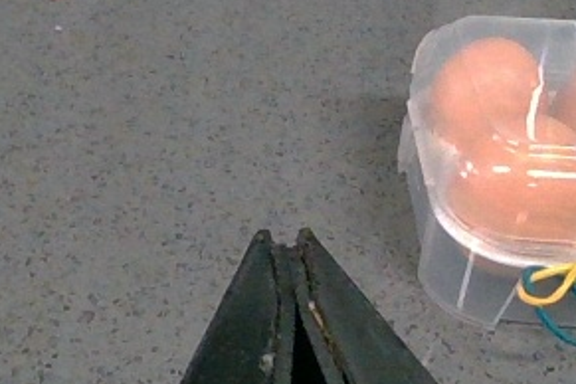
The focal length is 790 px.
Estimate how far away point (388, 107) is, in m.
0.349
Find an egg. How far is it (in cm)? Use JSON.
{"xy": [485, 86], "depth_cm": 26.1}
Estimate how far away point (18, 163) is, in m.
0.304
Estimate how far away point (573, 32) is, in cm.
27.8
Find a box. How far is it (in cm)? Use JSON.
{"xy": [565, 141], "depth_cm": 23.2}
